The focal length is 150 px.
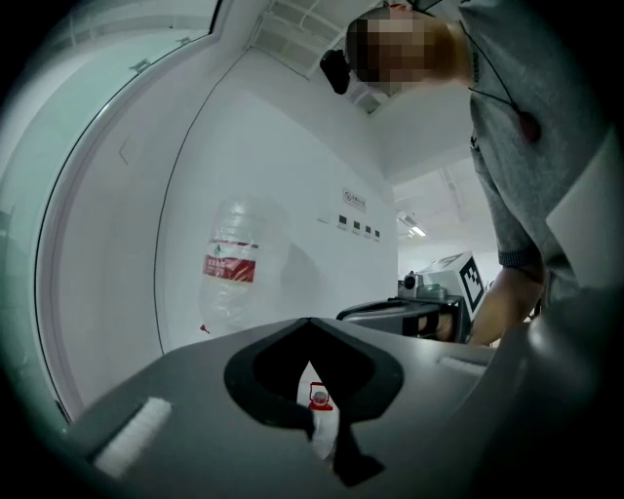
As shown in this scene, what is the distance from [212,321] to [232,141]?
0.792m

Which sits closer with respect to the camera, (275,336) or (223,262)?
(275,336)

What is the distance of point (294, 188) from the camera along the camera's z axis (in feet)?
2.517

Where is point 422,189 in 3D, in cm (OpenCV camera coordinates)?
(290.1, -153.5, 311.7)

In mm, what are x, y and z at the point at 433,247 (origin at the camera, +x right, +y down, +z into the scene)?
(4666, -58, 4640)

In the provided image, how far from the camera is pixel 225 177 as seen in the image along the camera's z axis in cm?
56.7

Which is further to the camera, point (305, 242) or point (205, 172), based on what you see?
point (305, 242)

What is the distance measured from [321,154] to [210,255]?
94.8cm

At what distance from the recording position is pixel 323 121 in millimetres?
1008

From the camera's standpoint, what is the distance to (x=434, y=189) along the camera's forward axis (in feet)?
9.764

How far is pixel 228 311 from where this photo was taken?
0.332 m

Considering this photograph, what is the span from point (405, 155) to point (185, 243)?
6.498 feet

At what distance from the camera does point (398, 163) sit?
52.82 inches

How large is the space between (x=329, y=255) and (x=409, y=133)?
176.5 cm

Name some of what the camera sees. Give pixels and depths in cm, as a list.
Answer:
- dispenser bottle [235,268]: 34.8 cm

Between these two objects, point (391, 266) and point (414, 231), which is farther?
point (414, 231)

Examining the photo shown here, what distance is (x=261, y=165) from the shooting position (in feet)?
2.204

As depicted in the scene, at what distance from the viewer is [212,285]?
34.0cm
